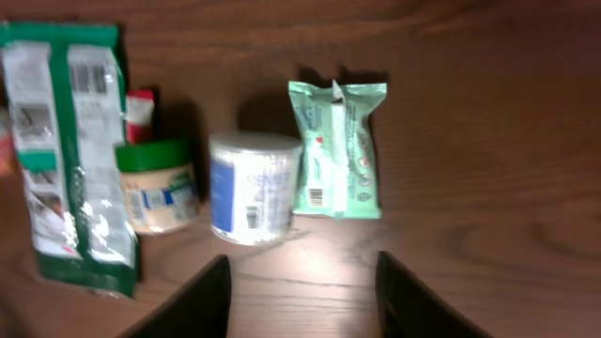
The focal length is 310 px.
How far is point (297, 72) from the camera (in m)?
0.286
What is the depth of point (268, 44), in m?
0.284
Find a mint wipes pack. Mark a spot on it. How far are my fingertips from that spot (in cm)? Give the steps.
Where the fingertips would meet: at (297, 279), depth ≈ 9.5 cm
Mint wipes pack: at (336, 193), depth ≈ 28.1 cm
Forward = object depth − fingertip depth = 28.1 − 9.5 = 18.6 cm
Right of the fingertips ≈ 3.6 cm
Down from the fingertips ≈ -1.1 cm
Straight-line distance = √(forward² + right² + down²) = √(18.6² + 3.6² + (-1.1)²) = 19.0 cm
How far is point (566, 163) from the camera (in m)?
0.265
